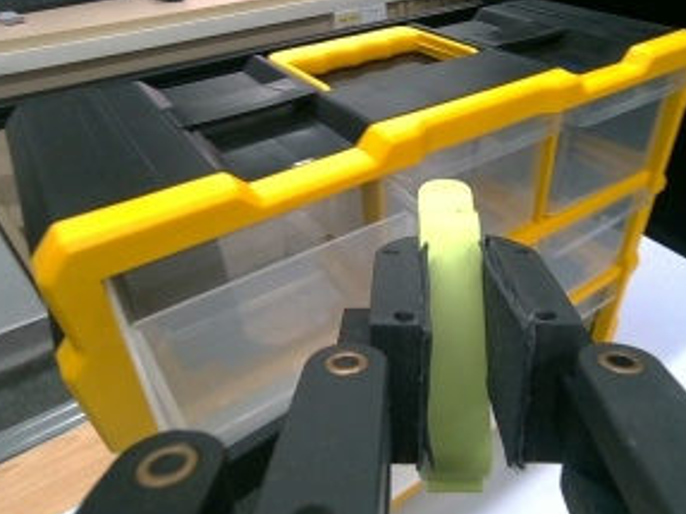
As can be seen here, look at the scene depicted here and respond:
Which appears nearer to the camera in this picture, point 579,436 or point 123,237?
point 579,436

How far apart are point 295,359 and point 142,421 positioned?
0.065m

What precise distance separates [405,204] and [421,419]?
0.151 m

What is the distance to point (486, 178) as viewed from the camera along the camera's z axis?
281 millimetres

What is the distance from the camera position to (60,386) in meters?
1.353

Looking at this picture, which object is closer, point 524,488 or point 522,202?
point 522,202

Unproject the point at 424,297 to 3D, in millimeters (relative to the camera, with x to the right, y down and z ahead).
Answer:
(13, 6, 82)

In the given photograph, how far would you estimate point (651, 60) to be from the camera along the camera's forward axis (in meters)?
0.290

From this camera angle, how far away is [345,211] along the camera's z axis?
9.69 inches

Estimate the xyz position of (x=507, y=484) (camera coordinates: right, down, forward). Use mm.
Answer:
(134, 185, 410)

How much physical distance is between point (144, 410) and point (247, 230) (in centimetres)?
8.3

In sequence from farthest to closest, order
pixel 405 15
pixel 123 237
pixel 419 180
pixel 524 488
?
pixel 405 15 → pixel 524 488 → pixel 419 180 → pixel 123 237

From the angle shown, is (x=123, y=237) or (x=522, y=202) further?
(x=522, y=202)

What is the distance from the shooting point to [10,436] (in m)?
1.232

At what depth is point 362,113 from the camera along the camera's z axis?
23.5 cm

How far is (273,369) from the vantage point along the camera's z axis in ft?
0.714

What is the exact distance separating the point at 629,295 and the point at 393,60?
41.0 cm

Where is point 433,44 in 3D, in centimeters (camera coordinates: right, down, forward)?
(6.1, -14.2, 33.8)

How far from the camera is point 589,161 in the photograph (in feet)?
1.061

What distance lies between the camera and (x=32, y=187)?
0.700 ft

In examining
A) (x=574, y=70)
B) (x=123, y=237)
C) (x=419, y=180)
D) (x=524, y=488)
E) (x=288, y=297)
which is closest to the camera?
(x=123, y=237)

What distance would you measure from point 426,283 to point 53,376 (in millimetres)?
1530

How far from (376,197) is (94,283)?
0.119 meters
